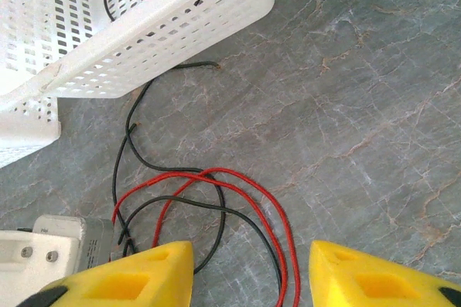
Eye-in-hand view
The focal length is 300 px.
Q1. How much more forward travel do the fingers need to be level with the white basket at 174,6? Answer in cm. Leave out the unit.
A1. 11.5

Q2. to reach the white basket at 174,6 do the jaws go right?
A2. No.

Q3. Figure out if the end effector must move up or down in its own image frame to point at the white basket at 174,6.
A3. up

